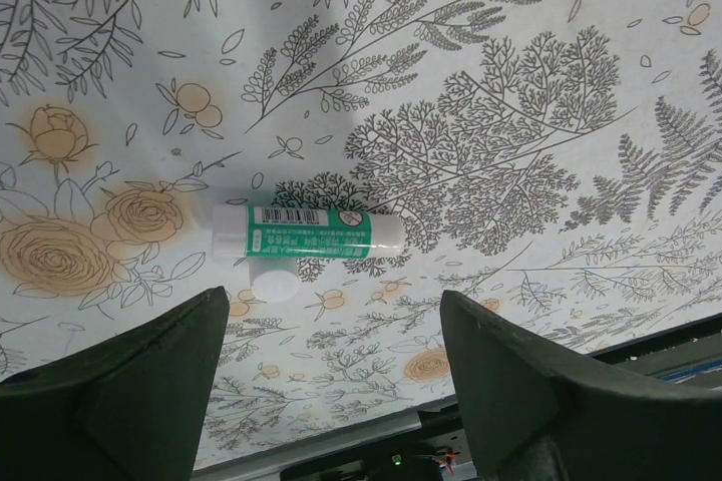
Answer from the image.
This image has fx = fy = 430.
- Check the distance from my fingertips to the white cap @ (274, 280). Write numbers in words.
- thirty-one millimetres
